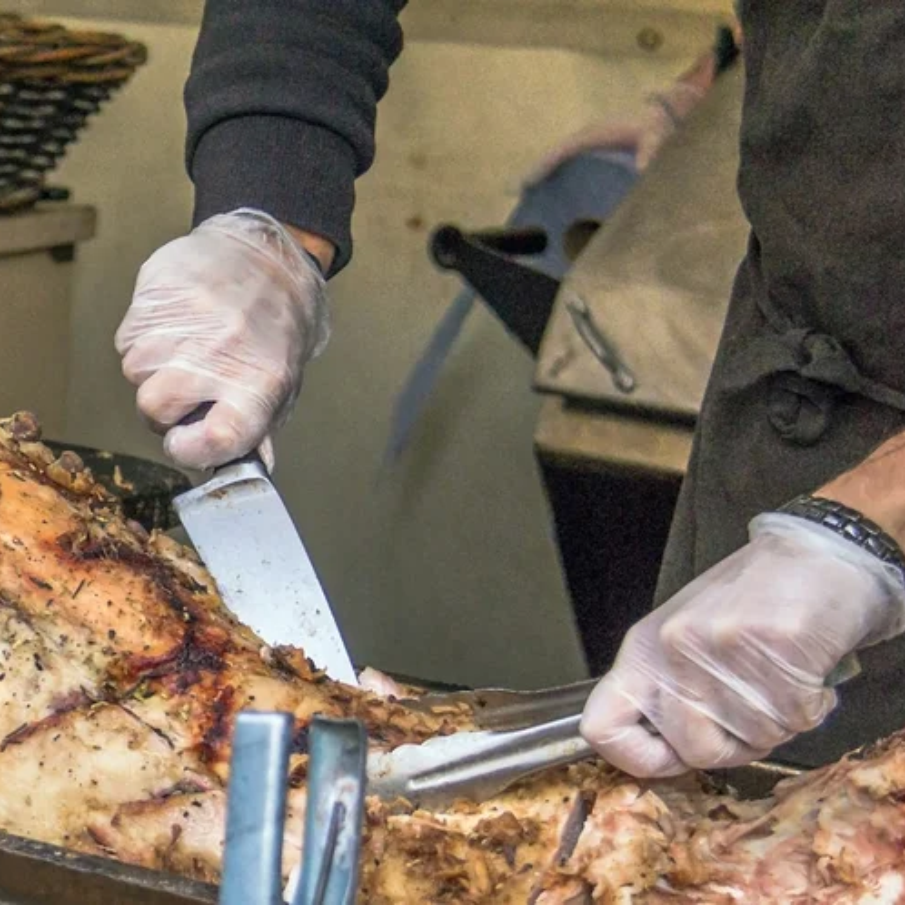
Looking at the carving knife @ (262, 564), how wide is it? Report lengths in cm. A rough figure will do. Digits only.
4
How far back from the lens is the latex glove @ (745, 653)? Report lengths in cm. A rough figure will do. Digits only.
69
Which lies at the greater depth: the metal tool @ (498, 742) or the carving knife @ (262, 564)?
carving knife
